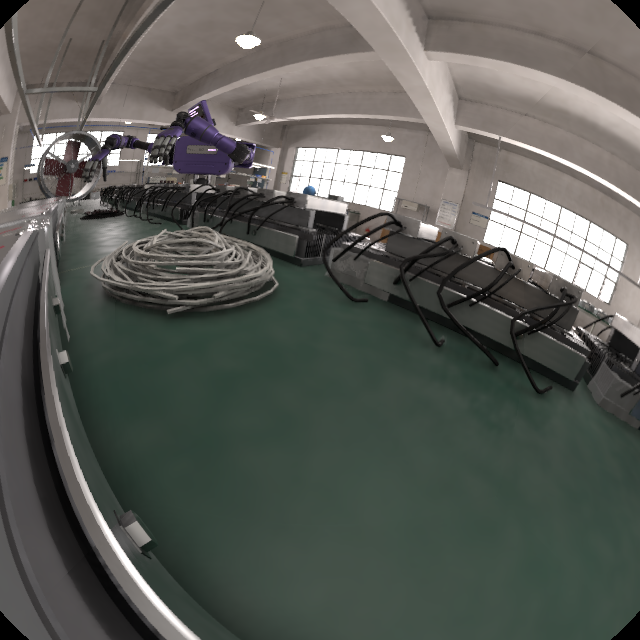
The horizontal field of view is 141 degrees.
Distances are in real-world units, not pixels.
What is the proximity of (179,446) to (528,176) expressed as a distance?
8676 millimetres

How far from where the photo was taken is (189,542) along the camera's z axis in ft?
0.303

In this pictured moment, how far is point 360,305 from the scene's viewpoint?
1.506 ft

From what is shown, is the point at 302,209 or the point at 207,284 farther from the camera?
the point at 302,209

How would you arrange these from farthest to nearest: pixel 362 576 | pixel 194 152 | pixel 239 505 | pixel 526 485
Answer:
pixel 194 152 → pixel 526 485 → pixel 239 505 → pixel 362 576

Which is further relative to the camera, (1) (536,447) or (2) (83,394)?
(1) (536,447)

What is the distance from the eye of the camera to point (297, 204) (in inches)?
24.71

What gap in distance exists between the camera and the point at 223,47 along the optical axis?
113.06 inches

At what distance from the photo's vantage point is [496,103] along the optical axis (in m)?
3.040

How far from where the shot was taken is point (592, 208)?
3.893 meters

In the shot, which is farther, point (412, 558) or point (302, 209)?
point (302, 209)

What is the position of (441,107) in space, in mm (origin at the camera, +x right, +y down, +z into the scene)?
(2007, -3509, 2960)

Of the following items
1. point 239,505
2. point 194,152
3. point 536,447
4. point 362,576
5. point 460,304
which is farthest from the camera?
point 194,152

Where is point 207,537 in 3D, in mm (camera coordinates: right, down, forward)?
(-62, 120, 99)

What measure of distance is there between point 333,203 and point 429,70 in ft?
12.163

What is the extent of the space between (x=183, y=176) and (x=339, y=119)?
6.661m

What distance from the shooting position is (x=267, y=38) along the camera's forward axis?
8.735ft

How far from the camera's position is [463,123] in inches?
146.76

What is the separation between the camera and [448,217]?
654.4cm

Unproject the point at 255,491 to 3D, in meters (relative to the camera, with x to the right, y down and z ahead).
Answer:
(-0.040, 0.107, 0.135)

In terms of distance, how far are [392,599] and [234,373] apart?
0.221 metres

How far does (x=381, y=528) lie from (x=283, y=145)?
11852 millimetres

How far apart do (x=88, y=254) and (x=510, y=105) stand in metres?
6.342
